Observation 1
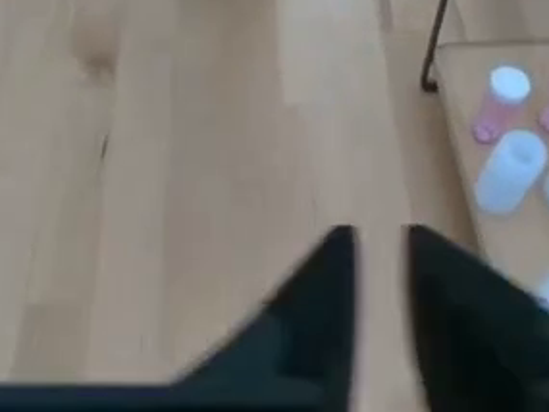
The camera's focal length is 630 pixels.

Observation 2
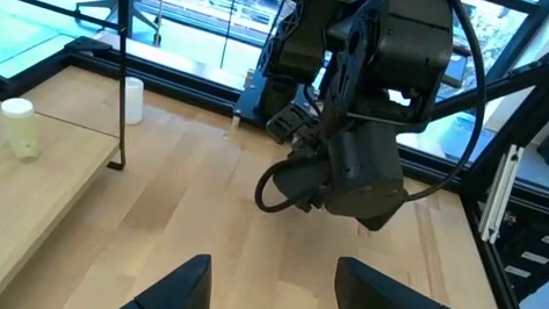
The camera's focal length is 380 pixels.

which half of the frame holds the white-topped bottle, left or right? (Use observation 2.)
Left.
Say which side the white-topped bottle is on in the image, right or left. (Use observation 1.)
Right.
